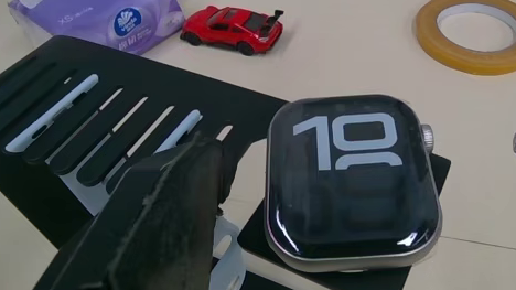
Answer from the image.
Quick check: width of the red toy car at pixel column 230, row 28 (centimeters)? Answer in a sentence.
The red toy car at pixel column 230, row 28 measures 3.8 centimeters across.

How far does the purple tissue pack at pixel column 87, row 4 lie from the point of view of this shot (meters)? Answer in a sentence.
In this image, the depth of the purple tissue pack at pixel column 87, row 4 is roughly 0.358 meters.

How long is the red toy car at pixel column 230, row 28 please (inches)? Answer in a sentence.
The longest visible dimension of the red toy car at pixel column 230, row 28 is 3.7 inches.

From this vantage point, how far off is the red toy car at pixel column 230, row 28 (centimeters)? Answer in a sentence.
Measured from the camera, the red toy car at pixel column 230, row 28 is 39.6 centimeters away.

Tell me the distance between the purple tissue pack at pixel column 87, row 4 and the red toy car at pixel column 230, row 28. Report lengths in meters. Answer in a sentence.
As the crow flies, the purple tissue pack at pixel column 87, row 4 to the red toy car at pixel column 230, row 28 is 0.120 meters.

